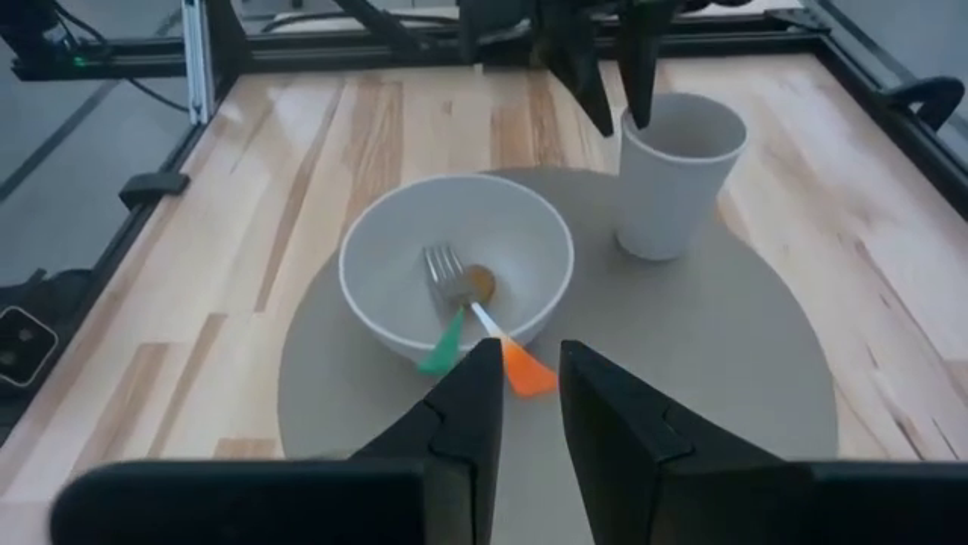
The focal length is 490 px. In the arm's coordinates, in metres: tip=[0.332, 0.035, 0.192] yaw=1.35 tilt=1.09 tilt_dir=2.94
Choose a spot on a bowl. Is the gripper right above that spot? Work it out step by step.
Bowl: at (472, 211)
Spot straight below the gripper: below the picture
Offset right in the picture ≈ -0.026 m
Offset up in the picture ≈ 0.221 m
Picture right, in the arm's axes = (cos(yaw), sin(yaw)) = (cos(1.35), sin(1.35)) = (0.219, 0.976)
Picture up, in the arm's axes = (-sin(yaw), cos(yaw)) = (-0.976, 0.219)
Move = offset right × picture right + offset up × picture up = -0.026 × (0.219, 0.976) + 0.221 × (-0.976, 0.219) = (-0.221, 0.023) m
Target = tip + move = (0.332, 0.035) + (-0.221, 0.023) = (0.111, 0.058) m
Distance to move = √((-0.221)² + 0.023²) = 0.222 m
Lined up (within 0.02 m)? 0.222 ≥ 0.02, so no
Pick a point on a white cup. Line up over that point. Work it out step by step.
White cup: at (711, 138)
Spot straight below the gripper: below the picture
Offset right in the picture ≈ 0.146 m
Offset up in the picture ≈ 0.247 m
Picture right, in the arm's axes = (cos(yaw), sin(yaw)) = (cos(1.35), sin(1.35)) = (0.219, 0.976)
Picture up, in the arm's axes = (-sin(yaw), cos(yaw)) = (-0.976, 0.219)
Move = offset right × picture right + offset up × picture up = 0.146 × (0.219, 0.976) + 0.247 × (-0.976, 0.219) = (-0.209, 0.197) m
Target = tip + move = (0.332, 0.035) + (-0.209, 0.197) = (0.123, 0.232) m
Distance to move = √((-0.209)² + 0.197²) = 0.287 m
Lined up to begin with (within 0.02 m)? 0.287 ≥ 0.02, so no
